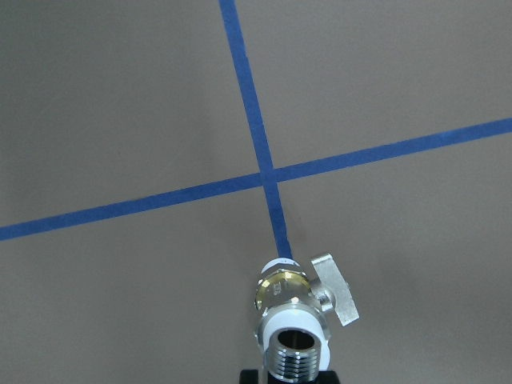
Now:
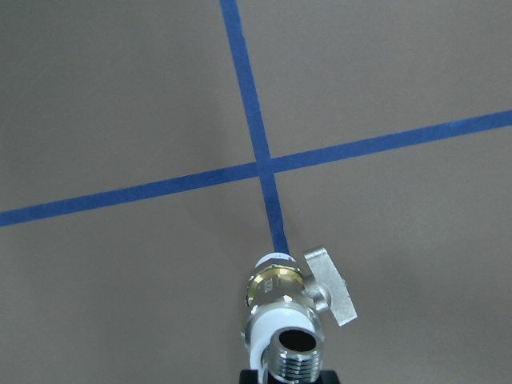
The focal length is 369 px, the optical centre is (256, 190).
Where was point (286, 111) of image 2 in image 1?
[287, 125]
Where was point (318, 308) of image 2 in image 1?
[324, 309]
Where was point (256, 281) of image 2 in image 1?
[263, 285]
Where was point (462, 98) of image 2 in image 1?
[452, 110]
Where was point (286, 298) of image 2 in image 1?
[293, 299]
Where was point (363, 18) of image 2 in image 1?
[358, 38]
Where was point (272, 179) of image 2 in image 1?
[275, 188]
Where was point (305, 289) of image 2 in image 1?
[311, 291]
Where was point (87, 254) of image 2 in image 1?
[103, 261]
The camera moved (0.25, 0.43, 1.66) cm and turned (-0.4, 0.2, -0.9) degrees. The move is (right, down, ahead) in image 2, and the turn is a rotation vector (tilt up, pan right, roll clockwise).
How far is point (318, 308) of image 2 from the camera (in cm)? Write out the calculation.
In image 1: (324, 309)
Lens distortion: small
With the camera's turn undone = (324, 309) rotated by (0.4, -0.2, 0.9) degrees = (321, 307)
Parallax in x = 321 - 318 = 3 px, too small to triangulate
Depth by eye: about 20.0 cm
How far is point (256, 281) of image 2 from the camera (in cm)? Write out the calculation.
In image 1: (263, 285)
Lens distortion: small
With the camera's turn undone = (263, 285) rotated by (0.4, -0.2, 0.9) degrees = (260, 282)
Parallax in x = 260 - 256 = 4 px, too small to triangulate
Depth by eye: about 21.5 cm
